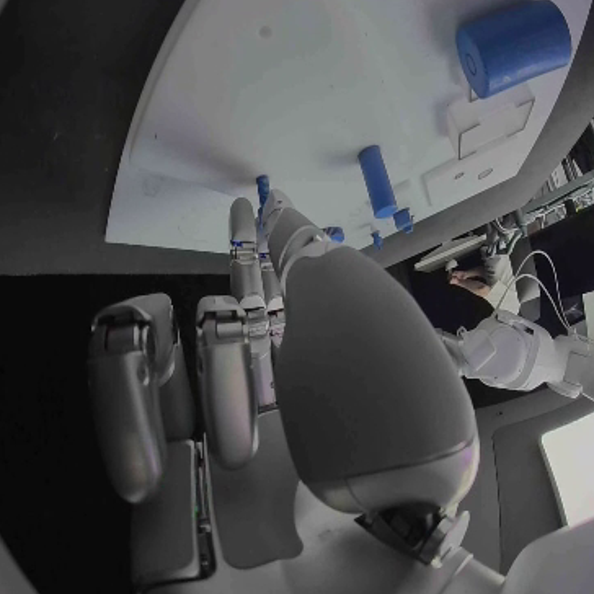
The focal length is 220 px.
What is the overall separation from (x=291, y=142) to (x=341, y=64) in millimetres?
47

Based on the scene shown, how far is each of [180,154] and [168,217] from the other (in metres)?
0.071

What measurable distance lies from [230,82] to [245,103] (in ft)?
0.041

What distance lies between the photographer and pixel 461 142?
0.114 meters

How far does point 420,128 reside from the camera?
0.124m

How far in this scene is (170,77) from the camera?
0.059m

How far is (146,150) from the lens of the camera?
0.275 feet

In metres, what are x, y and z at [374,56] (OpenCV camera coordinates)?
(0.035, -0.091, 0.073)

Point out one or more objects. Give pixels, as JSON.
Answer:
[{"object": "cylinder", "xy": [513, 44]}]

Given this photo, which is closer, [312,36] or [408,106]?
[312,36]

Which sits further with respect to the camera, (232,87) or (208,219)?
(208,219)

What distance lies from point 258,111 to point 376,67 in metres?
0.061

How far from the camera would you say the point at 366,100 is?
95 mm

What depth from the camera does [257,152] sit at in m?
0.113

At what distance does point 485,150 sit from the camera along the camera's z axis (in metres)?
0.148

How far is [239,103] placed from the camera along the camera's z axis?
8.0 centimetres

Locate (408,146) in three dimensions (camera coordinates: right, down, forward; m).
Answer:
(0.088, -0.095, 0.141)

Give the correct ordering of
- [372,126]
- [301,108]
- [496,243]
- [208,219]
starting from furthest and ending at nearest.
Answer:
[496,243], [208,219], [372,126], [301,108]
